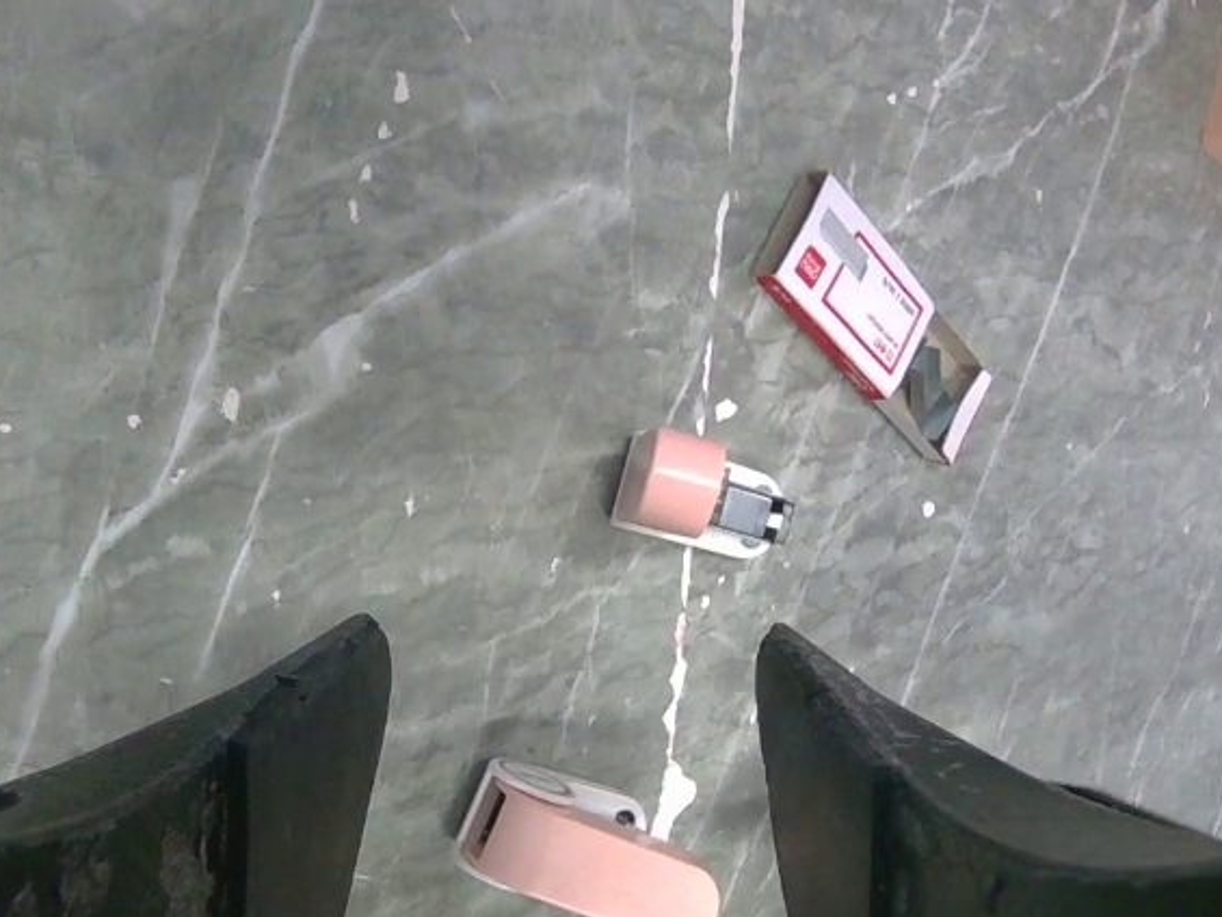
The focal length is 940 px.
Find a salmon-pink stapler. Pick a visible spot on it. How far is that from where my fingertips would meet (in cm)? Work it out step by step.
Where the fingertips would meet: pixel (569, 634), depth ≈ 14.9 cm
Salmon-pink stapler: pixel (554, 844), depth ≈ 23.5 cm
Ahead = object depth - fingertip depth = 23.5 - 14.9 = 8.6 cm
Right of the fingertips ≈ -0.7 cm
Down from the fingertips ≈ 6.3 cm
Total distance = sqrt(ahead^2 + right^2 + down^2) = sqrt(8.6^2 + (-0.7)^2 + 6.3^2) = 10.7 cm
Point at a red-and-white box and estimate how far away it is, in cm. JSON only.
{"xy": [835, 275], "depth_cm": 28.6}
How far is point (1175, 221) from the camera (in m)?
0.425
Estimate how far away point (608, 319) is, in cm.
25.8
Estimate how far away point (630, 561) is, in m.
0.276
